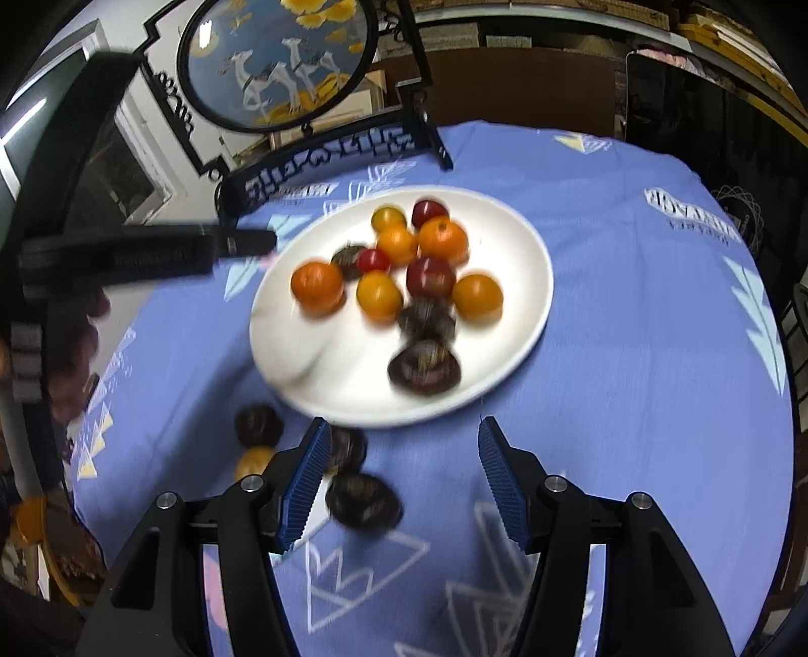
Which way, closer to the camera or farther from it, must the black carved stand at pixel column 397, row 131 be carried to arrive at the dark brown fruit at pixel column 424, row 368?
Closer
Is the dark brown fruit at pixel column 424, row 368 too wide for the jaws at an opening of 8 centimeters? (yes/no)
No
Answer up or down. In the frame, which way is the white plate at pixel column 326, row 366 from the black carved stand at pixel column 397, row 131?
Down
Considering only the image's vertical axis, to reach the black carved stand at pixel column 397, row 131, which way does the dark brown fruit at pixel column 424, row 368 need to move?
Up
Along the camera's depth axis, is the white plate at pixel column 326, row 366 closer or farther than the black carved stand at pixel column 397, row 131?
Closer
